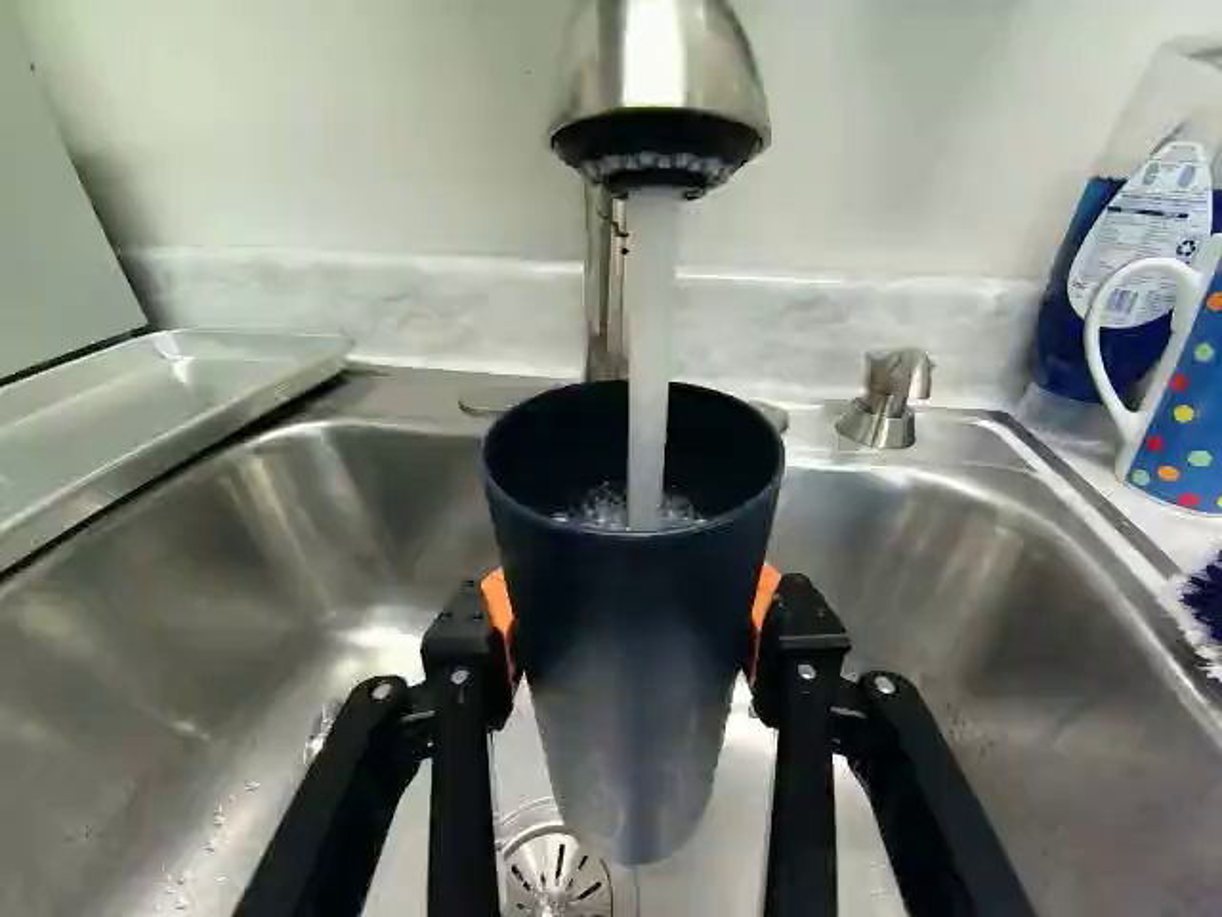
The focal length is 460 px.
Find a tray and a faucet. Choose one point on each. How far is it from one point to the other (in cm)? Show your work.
Tray: at (104, 421), depth ~ 34.9 cm
Faucet: at (881, 421), depth ~ 31.7 cm
Offset across the image ~ 58.9 cm
Depth offset = 34.9 - 31.7 = 3.2 cm
Straight-line distance = sqrt(offset across the image**2 + depth offset**2) = sqrt(58.9**2 + 3.2**2) = 59.0 cm
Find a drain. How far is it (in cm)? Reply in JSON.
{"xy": [558, 877], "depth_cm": 29.9}
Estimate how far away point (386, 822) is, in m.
0.111
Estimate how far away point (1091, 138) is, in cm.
29.9
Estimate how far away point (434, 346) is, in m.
0.438
